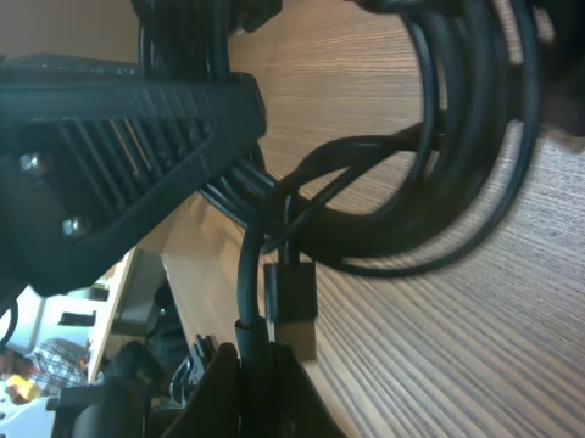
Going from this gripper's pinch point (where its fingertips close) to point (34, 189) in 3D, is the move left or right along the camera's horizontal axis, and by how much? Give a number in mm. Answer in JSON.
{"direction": "left", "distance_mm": 60}

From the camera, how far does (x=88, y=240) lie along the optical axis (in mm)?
108

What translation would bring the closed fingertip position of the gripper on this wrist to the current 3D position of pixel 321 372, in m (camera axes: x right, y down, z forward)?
(0.030, 0.086, 0.218)

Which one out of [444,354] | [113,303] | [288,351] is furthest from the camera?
[113,303]

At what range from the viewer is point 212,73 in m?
0.106

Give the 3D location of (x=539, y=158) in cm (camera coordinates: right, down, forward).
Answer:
(12.5, -3.1, 21.1)

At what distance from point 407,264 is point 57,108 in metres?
0.226

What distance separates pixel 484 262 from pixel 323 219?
0.154 metres

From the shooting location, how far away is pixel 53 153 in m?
0.099

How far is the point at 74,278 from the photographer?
11.1cm

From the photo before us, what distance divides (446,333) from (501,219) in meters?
0.070

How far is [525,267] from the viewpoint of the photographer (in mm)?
203

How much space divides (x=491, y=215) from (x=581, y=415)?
0.324ft

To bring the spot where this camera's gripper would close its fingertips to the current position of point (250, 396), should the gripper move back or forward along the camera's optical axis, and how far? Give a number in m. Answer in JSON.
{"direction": "back", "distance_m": 0.019}

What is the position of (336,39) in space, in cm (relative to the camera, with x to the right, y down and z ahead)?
(4.6, -18.8, 41.7)

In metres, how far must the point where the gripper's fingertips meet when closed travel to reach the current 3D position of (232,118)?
0.064

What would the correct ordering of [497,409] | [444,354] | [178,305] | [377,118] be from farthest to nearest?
[178,305] → [377,118] → [444,354] → [497,409]

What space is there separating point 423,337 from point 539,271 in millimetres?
75

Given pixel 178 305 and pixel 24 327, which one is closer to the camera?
pixel 178 305

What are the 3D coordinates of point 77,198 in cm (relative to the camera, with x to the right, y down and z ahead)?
(-6.0, -0.6, 10.6)

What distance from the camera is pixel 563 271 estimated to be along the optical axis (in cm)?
18.9

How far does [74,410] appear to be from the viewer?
1.010 feet

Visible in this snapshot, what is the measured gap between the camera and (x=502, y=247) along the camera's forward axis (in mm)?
215

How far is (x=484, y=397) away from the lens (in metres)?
0.204

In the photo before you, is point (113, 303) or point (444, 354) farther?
point (113, 303)

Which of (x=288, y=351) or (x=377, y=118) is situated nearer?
(x=288, y=351)

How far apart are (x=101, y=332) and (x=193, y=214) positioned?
1583mm
